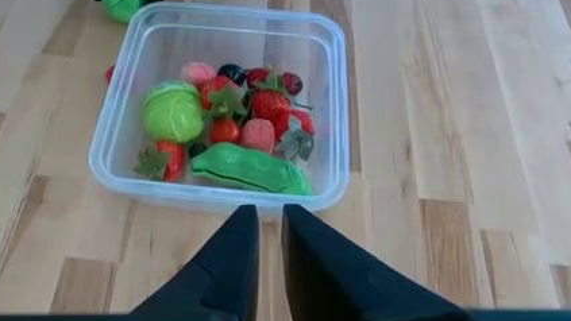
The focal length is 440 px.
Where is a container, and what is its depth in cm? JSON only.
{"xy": [193, 33], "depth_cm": 40.2}
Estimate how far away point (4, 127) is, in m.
0.374
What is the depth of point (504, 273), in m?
0.315
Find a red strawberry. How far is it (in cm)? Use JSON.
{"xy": [227, 128], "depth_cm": 34.2}
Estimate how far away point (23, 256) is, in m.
0.319
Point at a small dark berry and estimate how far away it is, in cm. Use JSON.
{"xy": [232, 72], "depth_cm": 37.1}
